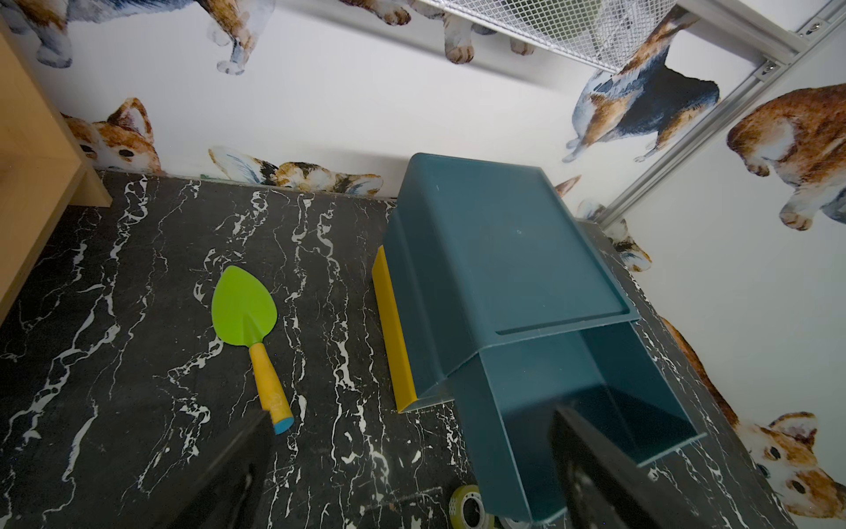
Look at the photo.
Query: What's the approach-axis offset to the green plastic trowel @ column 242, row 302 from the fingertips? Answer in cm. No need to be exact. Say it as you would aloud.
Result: Twenty-six centimetres
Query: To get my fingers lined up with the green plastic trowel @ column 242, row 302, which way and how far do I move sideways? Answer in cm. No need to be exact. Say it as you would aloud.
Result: Left: twenty-two centimetres
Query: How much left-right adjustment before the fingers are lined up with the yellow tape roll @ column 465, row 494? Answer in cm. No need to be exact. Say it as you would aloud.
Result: Right: six centimetres
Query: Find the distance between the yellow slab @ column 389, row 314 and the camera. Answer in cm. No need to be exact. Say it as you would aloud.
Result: Thirty-nine centimetres
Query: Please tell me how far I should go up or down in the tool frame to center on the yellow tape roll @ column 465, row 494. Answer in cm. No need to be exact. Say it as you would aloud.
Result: Down: twenty-nine centimetres
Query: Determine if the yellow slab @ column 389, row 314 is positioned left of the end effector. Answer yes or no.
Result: Yes
